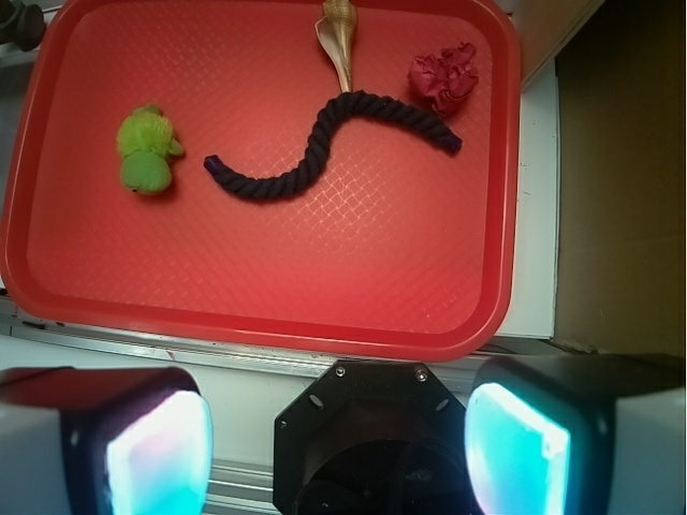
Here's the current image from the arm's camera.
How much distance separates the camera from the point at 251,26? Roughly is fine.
approximately 29 centimetres

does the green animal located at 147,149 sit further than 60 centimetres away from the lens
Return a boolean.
false

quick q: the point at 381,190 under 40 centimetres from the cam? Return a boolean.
true

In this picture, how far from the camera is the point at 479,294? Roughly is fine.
approximately 27 centimetres

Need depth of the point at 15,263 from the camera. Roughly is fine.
approximately 28 centimetres

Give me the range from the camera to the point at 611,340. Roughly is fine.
approximately 22 centimetres

